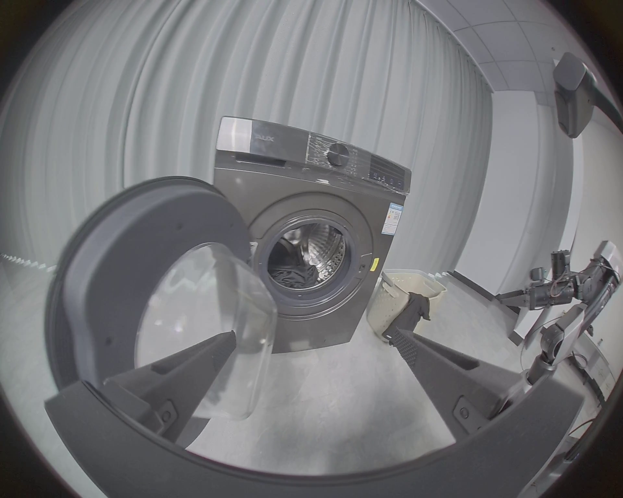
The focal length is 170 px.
### Quick sanity check: the point at (421, 178) more than 50cm out from the camera? Yes or no?
yes

### When you look at this photo, can you tell me which of the two, the point at (451, 187) or the point at (421, 287), is positioned farther away from the camera that took it?
It would be the point at (451, 187).

### What's farther from the viewpoint: the point at (421, 246) or the point at (369, 266)?
The point at (421, 246) sits farther back.

